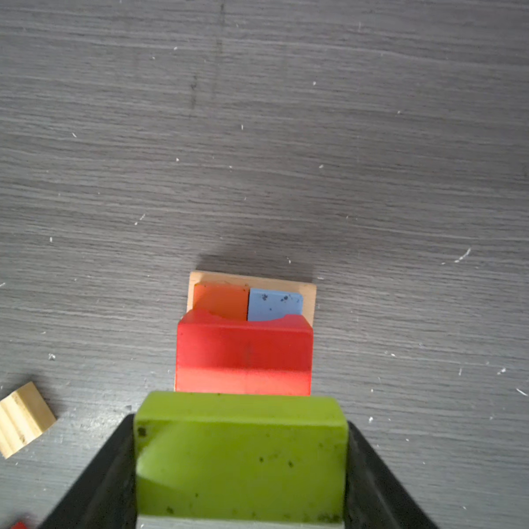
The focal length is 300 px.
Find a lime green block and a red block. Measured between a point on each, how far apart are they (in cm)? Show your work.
Lime green block: at (234, 456), depth ≈ 8.1 cm
Red block: at (234, 357), depth ≈ 13.0 cm
Gap across the image ≈ 1.1 cm
Depth gap = 13.0 - 8.1 = 4.9 cm
Straight-line distance = √(gap across the image² + depth gap²) = √(1.1² + 4.9²) = 5.0 cm
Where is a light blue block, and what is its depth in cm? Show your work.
Location: (269, 303)
Opposite edges: (248, 304), (302, 309)
Apparent size = √((302 - 248)² + (309 - 304)²) = 54 px
Actual size ≈ 2.8 cm
Distance from the camera = focal length · actual size / apparent size = 300 · 2.8 / 54 = 15.6 cm
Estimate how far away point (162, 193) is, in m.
0.185
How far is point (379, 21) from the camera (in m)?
0.174
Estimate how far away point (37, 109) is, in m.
0.185
